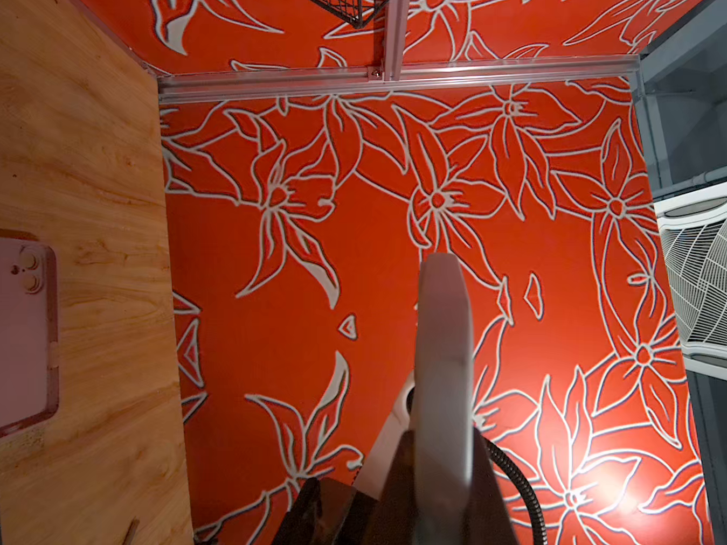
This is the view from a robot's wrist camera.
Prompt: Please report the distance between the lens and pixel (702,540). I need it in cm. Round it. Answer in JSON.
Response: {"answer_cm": 66}

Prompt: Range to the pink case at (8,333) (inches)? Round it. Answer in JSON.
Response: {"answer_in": 14}

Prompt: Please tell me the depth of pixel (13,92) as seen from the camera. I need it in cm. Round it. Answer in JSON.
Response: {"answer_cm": 39}

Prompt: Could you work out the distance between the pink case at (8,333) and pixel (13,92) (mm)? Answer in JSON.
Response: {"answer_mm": 205}

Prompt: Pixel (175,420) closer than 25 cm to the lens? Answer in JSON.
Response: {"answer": false}

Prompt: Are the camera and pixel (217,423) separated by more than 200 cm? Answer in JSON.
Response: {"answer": false}

